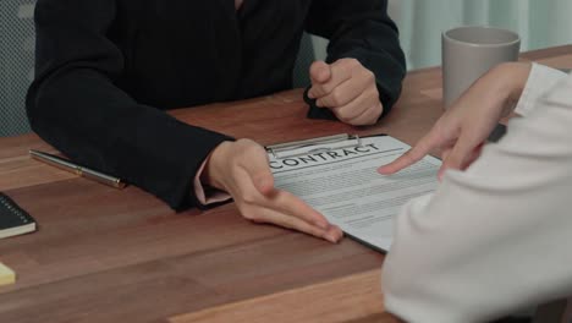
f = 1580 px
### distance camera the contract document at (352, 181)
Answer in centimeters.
198 centimeters

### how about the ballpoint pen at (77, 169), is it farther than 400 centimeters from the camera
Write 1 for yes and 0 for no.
0

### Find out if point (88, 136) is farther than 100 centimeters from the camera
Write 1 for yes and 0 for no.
1

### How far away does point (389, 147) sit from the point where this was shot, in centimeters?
211 centimeters

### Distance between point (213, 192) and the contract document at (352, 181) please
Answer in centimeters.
18 centimeters

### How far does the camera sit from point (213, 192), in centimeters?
197 centimeters

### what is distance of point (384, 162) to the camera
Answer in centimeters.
205 centimeters

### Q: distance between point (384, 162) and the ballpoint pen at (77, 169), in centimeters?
40 centimeters

